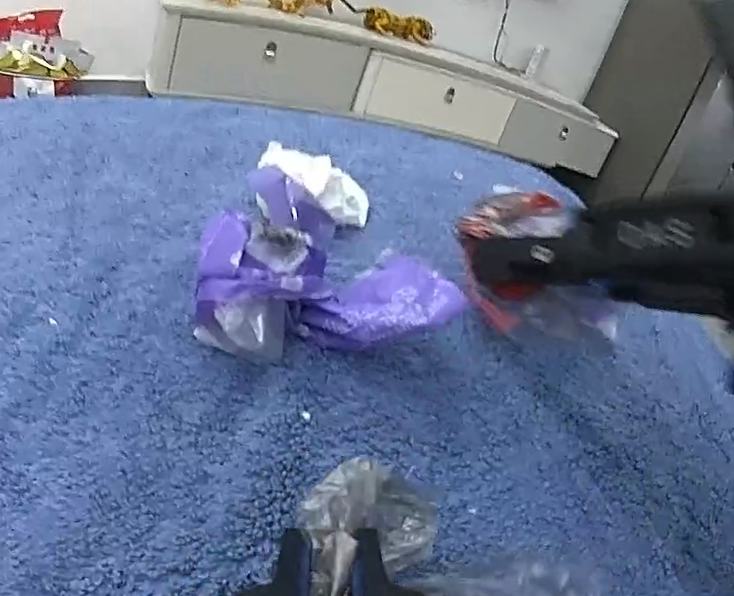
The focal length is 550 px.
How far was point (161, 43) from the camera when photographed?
135.8 cm

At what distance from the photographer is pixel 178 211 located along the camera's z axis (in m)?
0.26

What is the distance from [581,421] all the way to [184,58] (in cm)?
152.4

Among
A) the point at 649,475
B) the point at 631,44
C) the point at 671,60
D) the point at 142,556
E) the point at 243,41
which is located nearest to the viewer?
the point at 142,556

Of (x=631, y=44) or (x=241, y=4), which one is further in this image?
(x=631, y=44)

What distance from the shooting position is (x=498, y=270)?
0.682 feet

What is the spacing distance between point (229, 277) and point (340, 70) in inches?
62.91

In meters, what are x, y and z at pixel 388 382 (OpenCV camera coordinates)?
(0.008, 0.032, 0.205)

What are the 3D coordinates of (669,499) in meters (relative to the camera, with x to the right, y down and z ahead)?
(0.136, 0.082, 0.205)

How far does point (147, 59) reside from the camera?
159.4 centimetres

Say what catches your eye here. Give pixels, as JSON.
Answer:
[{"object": "crumpled clear plastic wrapper", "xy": [369, 508]}]

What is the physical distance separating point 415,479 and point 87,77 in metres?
1.85

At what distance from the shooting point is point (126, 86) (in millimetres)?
1630

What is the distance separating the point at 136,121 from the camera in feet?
1.11

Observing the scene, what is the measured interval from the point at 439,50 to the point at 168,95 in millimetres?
944

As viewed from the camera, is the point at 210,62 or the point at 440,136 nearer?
the point at 210,62

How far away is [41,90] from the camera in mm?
1350

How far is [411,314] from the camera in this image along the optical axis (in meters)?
0.20
